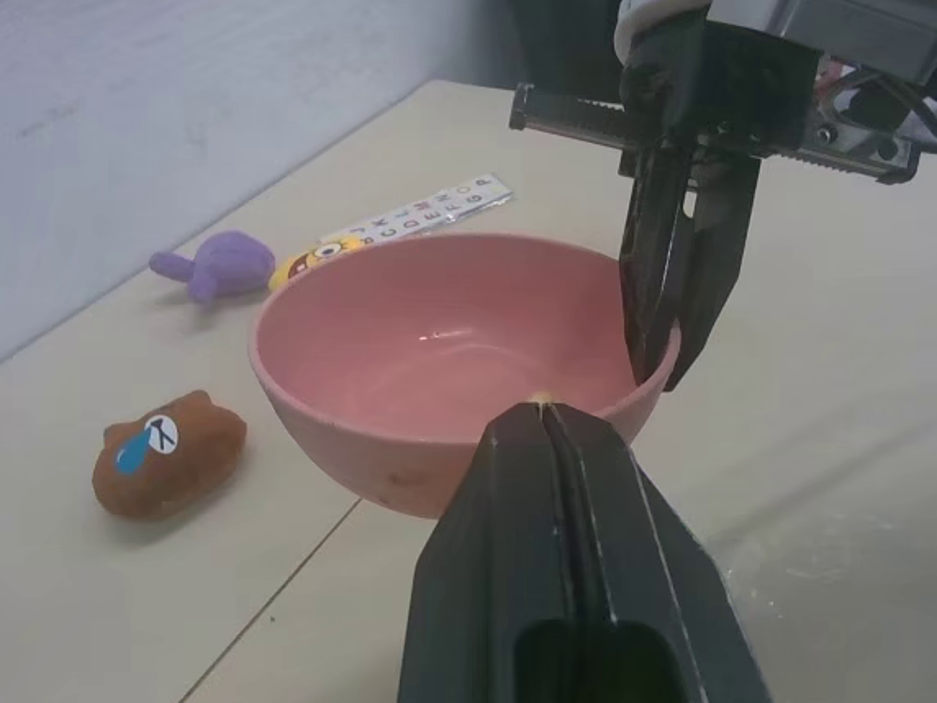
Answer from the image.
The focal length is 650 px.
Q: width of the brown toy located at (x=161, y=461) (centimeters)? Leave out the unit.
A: 6.2
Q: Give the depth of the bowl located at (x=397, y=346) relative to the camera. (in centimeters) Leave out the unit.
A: 22.5
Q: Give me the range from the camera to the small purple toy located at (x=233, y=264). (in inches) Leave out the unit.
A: 22.2
